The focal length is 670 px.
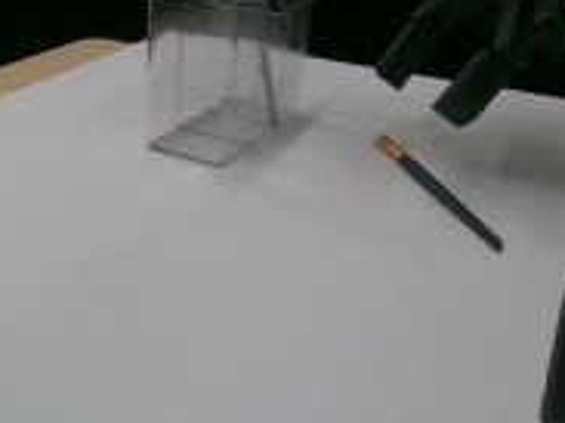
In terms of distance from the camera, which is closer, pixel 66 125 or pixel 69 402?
pixel 69 402

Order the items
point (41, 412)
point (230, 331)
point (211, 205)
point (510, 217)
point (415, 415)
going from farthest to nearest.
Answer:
point (510, 217) → point (211, 205) → point (230, 331) → point (415, 415) → point (41, 412)

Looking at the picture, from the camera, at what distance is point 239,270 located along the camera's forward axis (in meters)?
0.326

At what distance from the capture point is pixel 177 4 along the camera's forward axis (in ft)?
1.296

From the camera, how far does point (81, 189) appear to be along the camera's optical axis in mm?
380

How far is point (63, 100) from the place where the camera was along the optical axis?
0.509 m

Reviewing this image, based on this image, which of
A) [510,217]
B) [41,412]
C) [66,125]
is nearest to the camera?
[41,412]

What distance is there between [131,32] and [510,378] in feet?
3.828

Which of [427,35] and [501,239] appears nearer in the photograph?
[501,239]

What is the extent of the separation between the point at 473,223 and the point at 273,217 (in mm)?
109

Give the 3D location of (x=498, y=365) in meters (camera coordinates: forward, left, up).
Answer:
(0.289, -0.086, -0.063)

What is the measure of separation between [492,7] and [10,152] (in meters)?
0.307

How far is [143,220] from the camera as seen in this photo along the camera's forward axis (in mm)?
357

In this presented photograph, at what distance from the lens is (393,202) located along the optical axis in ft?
1.349

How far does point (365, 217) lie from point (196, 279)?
119 mm

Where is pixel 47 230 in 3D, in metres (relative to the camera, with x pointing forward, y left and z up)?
(0.336, 0.122, -0.009)

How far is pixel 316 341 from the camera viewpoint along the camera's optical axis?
0.939 ft

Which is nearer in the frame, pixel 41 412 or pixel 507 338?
pixel 41 412

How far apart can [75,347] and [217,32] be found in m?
0.214

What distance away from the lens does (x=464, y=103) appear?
40.1 cm

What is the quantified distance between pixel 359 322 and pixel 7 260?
0.548 ft

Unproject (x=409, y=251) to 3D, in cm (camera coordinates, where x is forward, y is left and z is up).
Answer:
(36.3, -6.3, -2.1)

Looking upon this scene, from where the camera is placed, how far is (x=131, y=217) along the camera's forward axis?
36.0 cm
